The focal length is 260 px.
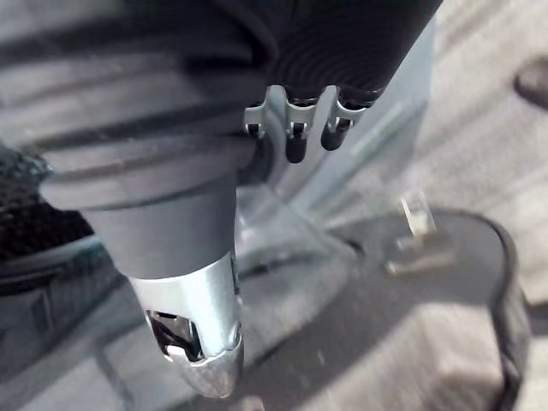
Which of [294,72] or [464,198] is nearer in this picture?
[294,72]

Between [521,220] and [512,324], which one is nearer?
[512,324]

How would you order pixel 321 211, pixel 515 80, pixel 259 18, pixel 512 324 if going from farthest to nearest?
pixel 321 211
pixel 515 80
pixel 512 324
pixel 259 18

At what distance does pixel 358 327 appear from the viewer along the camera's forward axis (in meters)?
0.17

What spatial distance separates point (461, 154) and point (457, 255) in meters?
0.41

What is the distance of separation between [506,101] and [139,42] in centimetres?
57.2

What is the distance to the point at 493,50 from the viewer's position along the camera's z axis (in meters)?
0.40

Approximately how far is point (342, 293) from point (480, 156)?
0.43m

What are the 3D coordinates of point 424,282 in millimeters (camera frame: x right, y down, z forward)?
(81, 35, 133)

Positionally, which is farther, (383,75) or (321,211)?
(321,211)

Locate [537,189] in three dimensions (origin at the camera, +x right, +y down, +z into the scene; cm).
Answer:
(44.5, -3.9, 41.8)

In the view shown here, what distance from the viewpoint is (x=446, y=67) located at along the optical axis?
0.44 metres

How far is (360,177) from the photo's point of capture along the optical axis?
0.55 m

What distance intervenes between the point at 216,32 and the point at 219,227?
3.6 cm

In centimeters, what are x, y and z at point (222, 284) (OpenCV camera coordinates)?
(-1.1, 1.7, 6.2)

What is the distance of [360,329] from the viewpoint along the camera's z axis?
0.17 meters

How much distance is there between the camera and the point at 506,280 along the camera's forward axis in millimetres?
125

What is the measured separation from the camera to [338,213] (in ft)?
1.95

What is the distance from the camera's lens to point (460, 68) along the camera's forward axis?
1.405 ft

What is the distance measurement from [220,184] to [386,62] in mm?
51

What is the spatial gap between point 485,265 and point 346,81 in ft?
0.42

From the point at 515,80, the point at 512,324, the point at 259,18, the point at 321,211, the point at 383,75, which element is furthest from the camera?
the point at 321,211

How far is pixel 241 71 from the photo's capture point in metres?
0.05
